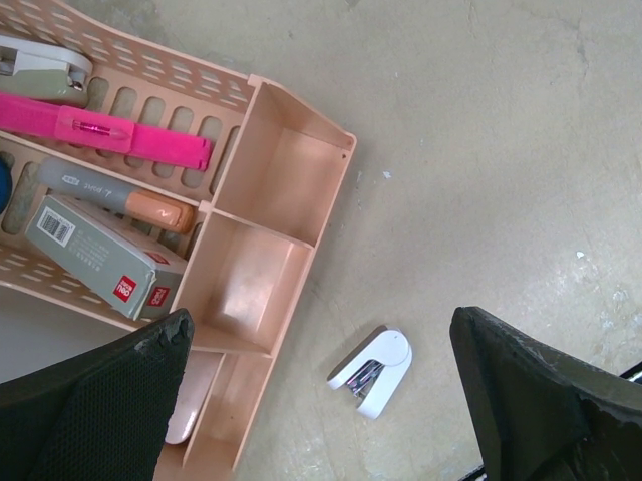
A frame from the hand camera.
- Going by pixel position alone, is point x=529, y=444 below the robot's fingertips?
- Yes.
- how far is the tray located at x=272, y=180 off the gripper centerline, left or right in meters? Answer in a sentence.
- My estimate is 0.054 m to the left.
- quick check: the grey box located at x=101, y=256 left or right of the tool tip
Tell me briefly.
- Left, judging by the image.
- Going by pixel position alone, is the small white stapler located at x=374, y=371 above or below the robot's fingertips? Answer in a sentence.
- In the frame, the small white stapler located at x=374, y=371 is below the robot's fingertips.
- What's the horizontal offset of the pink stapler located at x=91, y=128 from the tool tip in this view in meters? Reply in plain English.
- For the pink stapler located at x=91, y=128: 0.177 m to the left.
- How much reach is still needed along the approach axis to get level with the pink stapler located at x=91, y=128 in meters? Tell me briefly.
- 0.184 m more.
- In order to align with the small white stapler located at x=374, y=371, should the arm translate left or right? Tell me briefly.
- Confirmed: right.
